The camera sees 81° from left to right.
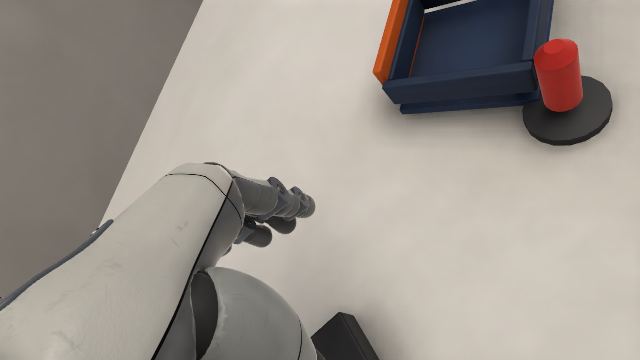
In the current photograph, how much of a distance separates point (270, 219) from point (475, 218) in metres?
0.150

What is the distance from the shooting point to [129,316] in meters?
0.073

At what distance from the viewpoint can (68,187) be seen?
152.7cm

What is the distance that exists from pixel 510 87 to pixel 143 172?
537 mm

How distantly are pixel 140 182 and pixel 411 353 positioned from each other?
0.493m

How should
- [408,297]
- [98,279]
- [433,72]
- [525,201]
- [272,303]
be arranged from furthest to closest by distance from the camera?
[433,72], [408,297], [525,201], [272,303], [98,279]

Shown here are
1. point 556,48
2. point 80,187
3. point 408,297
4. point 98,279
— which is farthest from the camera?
point 80,187

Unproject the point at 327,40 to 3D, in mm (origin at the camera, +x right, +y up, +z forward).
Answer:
(9, 170, 456)

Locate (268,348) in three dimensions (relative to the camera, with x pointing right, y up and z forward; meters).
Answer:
(-0.013, -0.043, 0.097)

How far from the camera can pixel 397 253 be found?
29.4cm

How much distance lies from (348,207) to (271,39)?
31.2cm

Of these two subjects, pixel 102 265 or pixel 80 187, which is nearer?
pixel 102 265

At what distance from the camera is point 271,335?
3.85 inches

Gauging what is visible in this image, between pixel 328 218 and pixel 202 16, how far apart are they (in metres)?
0.556

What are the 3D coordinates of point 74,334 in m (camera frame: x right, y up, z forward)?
(-0.043, -0.027, 0.066)

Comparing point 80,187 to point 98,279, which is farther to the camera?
point 80,187

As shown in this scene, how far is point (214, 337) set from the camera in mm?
90

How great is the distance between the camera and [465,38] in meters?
0.323

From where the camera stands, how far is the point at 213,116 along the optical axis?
54.2 centimetres

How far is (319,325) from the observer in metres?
0.308

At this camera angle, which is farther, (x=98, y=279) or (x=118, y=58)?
(x=118, y=58)

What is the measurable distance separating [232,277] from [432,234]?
0.215m

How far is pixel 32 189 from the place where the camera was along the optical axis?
1434mm
